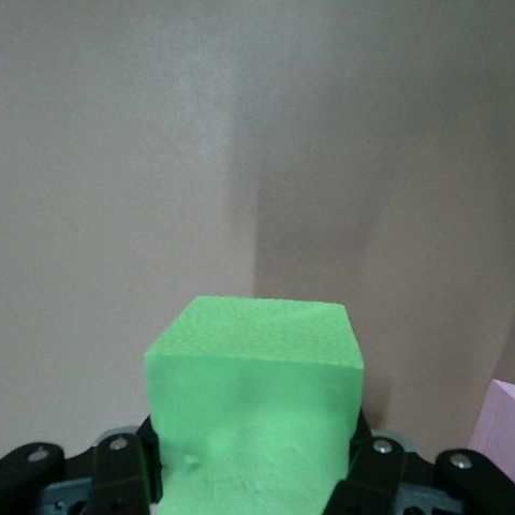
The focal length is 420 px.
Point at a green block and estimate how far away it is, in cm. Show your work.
Location: (254, 380)
Edges: (149, 406), (359, 406)
Size in the image = 359 − 149 = 210 px
Physical size ≈ 5.9 cm
Distance from the camera = focal length × physical size / size in the image = 420 × 5.9 / 210 = 11.8 cm
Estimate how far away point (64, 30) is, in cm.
23.0
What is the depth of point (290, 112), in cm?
23.7
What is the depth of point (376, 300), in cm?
25.0
